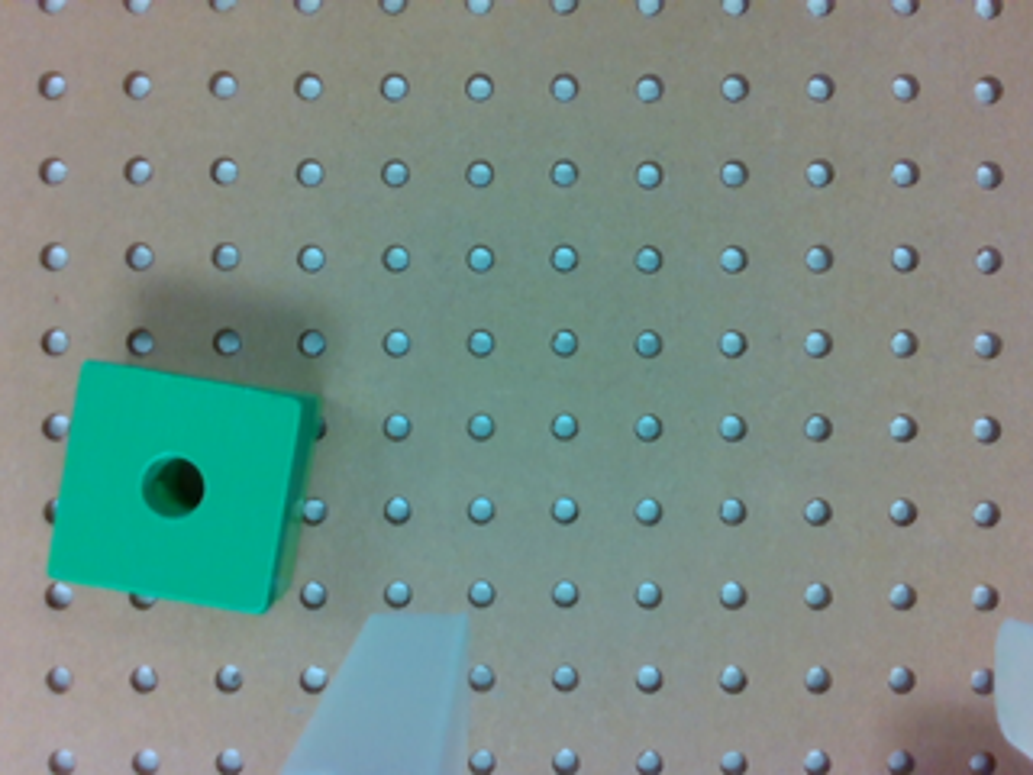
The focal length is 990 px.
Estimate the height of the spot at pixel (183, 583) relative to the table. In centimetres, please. It's 3.1 centimetres up.
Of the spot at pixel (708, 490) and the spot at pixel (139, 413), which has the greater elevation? The spot at pixel (139, 413) is higher.
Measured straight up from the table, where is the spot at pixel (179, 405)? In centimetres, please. It's 3.1 centimetres up.
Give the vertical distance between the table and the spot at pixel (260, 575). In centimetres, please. It's 3.1 centimetres up.
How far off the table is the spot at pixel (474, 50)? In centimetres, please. It's 0.0 centimetres up.
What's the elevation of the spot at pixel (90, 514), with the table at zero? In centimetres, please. Its height is 3.1 centimetres.
